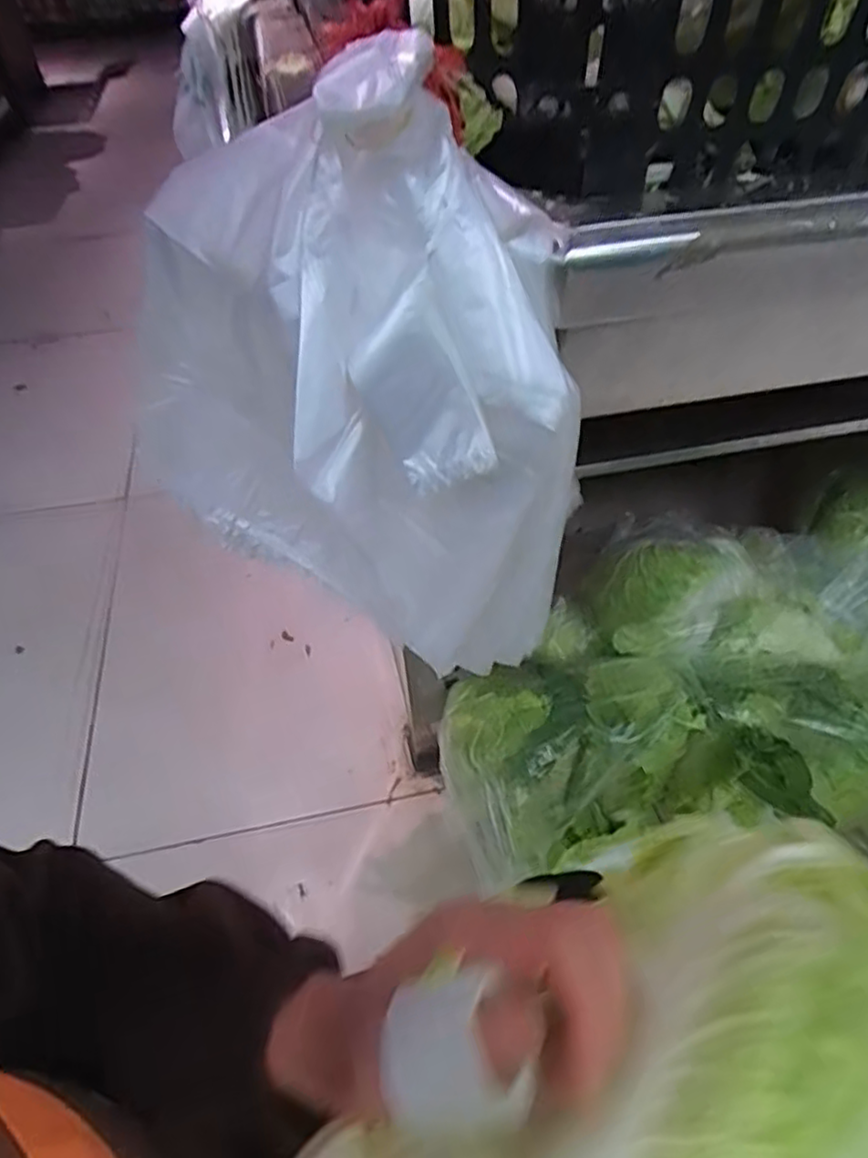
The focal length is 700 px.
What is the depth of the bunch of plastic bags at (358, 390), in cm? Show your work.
Opposite edges: (415, 28), (419, 658)
True size: about 43.5 cm
Apparent size = sqrt((419 - 415)^2 + (658 - 28)^2) = 630 px
Depth = focal length * true size / apparent size = 700 * 43.5 / 630 = 48.3 cm
